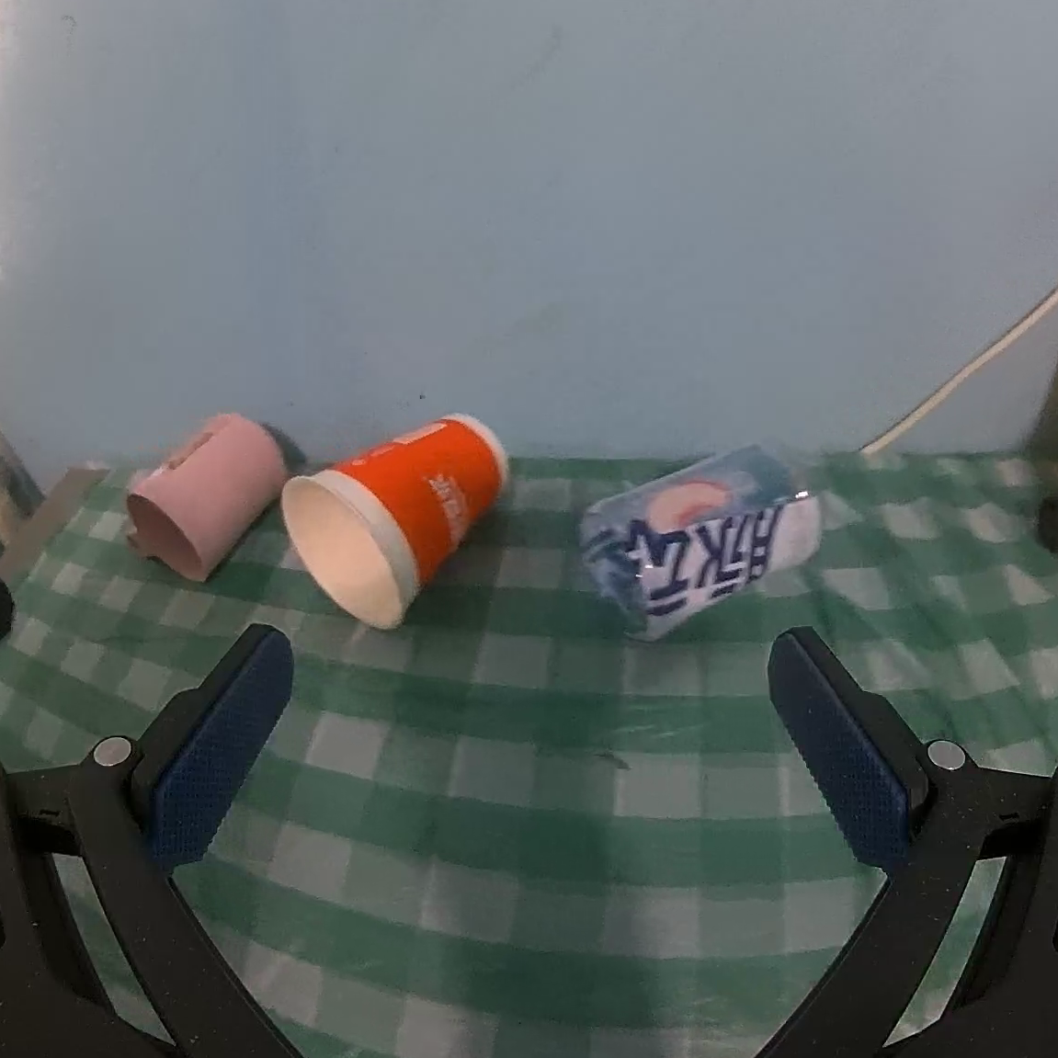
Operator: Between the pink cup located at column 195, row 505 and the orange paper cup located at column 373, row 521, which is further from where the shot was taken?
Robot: The pink cup is the farther one.
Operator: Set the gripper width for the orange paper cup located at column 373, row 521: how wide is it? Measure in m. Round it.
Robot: Something like 0.07 metres.
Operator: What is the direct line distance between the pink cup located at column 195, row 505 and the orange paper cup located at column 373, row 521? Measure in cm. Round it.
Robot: Roughly 14 centimetres.
